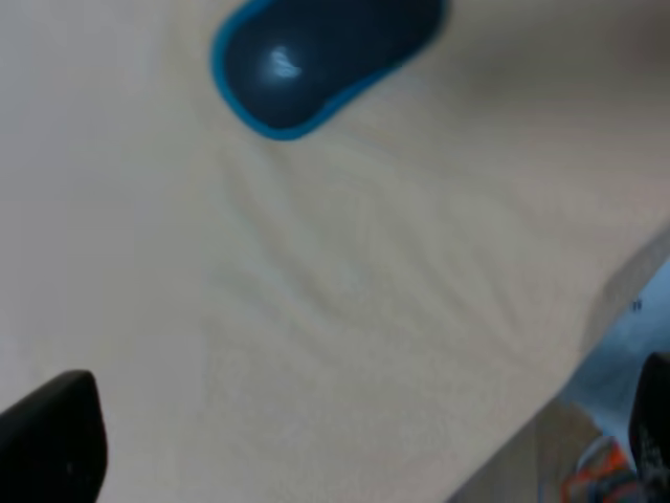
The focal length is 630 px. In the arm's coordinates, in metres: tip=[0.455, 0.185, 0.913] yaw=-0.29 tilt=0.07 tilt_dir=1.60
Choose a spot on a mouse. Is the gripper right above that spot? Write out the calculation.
Mouse: pixel (291, 60)
Spot straight below the gripper: (353, 192)
Gap right in the image ≈ -0.024 m
Gap up in the image ≈ 0.059 m
Image right, in the arm's axes = (cos(yaw), sin(yaw)) = (cos(-0.29), sin(-0.29)) = (0.958, -0.286)
Image up, in the arm's axes = (-sin(yaw), cos(yaw)) = (0.286, 0.958)
Move = gap right · image right + gap up · image up = -0.024 · (0.958, -0.286) + 0.059 · (0.286, 0.958) = (-0.006, 0.063) m
Target = tip + move = (0.455, 0.185) + (-0.006, 0.063) = (0.449, 0.248) m
Length of the move = √((-0.006)² + 0.063²) = 0.063 m
Lined up (within 0.02 m)? 0.063 ≥ 0.02, so no
